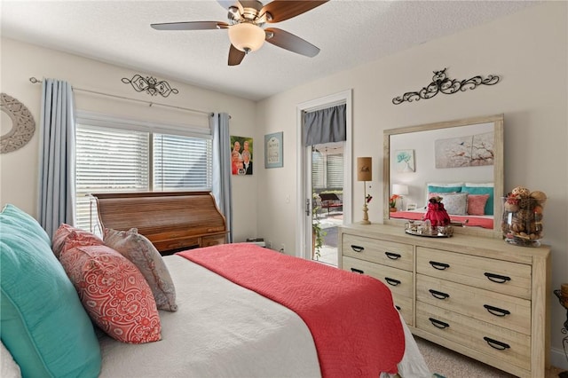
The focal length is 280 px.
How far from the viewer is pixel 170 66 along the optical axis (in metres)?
3.12

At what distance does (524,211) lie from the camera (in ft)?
6.25

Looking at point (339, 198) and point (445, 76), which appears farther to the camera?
point (339, 198)

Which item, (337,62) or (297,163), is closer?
(337,62)

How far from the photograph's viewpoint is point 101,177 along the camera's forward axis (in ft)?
10.2

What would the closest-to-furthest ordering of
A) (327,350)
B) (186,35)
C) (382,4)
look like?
(327,350), (382,4), (186,35)

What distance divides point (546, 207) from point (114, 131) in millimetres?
4076

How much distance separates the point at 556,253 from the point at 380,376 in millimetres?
1617

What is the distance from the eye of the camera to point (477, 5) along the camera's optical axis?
6.77 ft

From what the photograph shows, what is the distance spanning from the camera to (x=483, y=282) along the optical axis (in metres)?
1.91

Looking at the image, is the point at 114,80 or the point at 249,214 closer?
the point at 114,80

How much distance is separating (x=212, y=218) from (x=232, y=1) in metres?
2.39

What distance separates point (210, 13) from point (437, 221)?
2.46 metres

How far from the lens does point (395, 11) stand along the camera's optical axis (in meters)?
2.13

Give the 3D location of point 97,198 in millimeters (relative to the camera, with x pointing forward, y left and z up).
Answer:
(2766, 1831, -91)

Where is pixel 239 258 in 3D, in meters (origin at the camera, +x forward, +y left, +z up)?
(2.06, 0.33, -0.51)

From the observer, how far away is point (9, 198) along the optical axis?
8.46ft

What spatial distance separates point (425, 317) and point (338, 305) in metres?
1.29

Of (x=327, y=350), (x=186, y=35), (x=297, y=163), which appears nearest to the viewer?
(x=327, y=350)

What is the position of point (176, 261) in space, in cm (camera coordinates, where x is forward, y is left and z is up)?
(208, 79, -53)

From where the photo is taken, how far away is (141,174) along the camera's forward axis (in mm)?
3418

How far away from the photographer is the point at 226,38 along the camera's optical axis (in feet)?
8.32

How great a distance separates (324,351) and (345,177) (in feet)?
7.91
